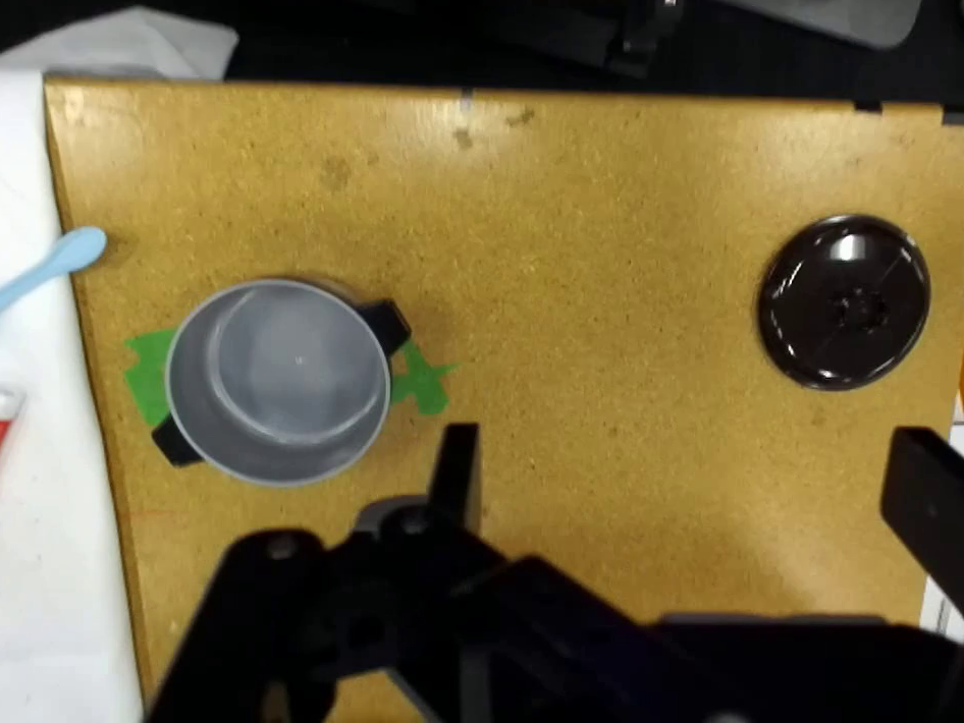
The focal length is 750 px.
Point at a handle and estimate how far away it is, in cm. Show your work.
Location: (382, 317)
Edges: (373, 302), (401, 346)
Span in pixels = sqrt((401 - 373)**2 + (346 - 302)**2) = 52 px
Actual span ~ 3.0 cm
Distance = focal length * actual span / span in pixels = 750 * 3.0 / 52 = 43.3 cm
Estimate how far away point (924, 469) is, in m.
0.146
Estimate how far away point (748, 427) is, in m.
0.537
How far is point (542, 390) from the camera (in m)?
0.512
